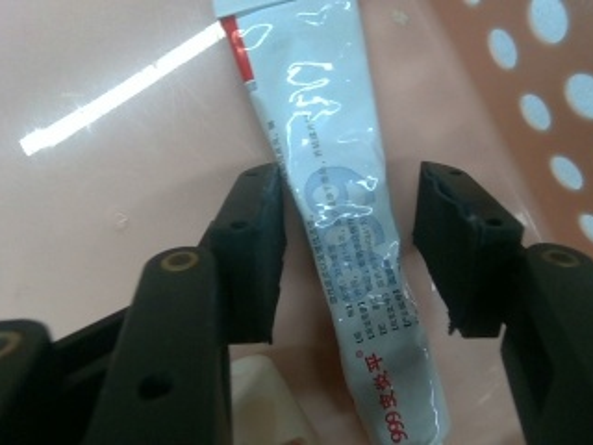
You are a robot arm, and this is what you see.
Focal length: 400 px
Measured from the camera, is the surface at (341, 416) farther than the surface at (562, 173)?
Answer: yes
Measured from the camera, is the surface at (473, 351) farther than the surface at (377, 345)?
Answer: yes
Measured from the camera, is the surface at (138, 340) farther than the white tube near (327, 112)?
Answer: no
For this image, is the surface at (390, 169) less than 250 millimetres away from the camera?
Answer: yes
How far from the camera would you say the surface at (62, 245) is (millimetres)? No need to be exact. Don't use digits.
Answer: one hundred ten millimetres
